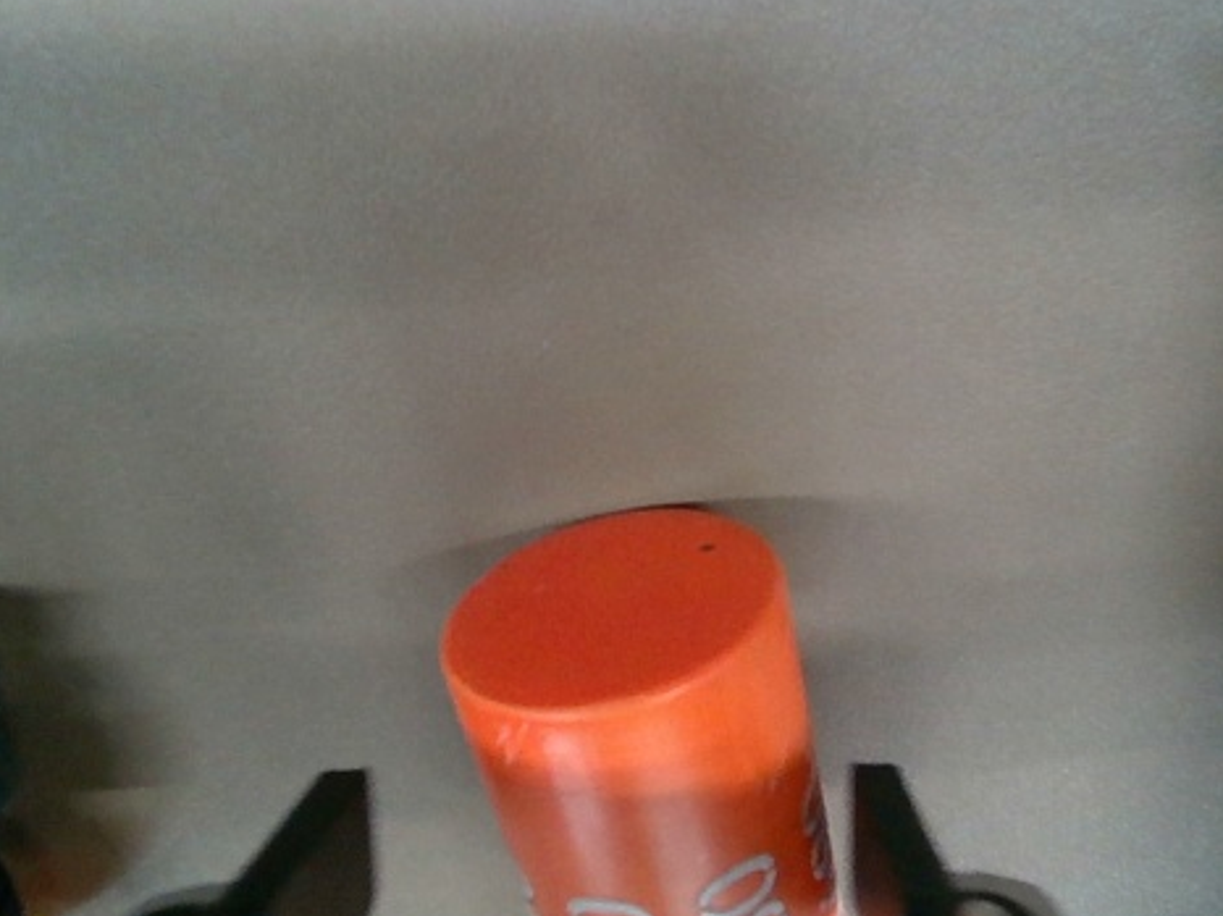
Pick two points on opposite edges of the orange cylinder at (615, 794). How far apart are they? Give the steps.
True size ≈ 4.1 cm
Endpoints: (499, 816), (814, 759)
Size in the image = √((814 − 499)² + (816 − 759)²) = 320 px
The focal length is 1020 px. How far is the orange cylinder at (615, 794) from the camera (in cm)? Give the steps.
Depth = focal length × true size ÷ size in the image = 1020 × 4.1 ÷ 320 = 13.1 cm
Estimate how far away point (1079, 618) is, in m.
0.16
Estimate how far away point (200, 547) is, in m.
0.15
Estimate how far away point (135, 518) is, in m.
0.15
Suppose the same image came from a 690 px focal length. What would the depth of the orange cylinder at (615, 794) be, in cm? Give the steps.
Depth = focal length × true size ÷ size in the image = 690 × 4.1 ÷ 320 = 8.8 cm
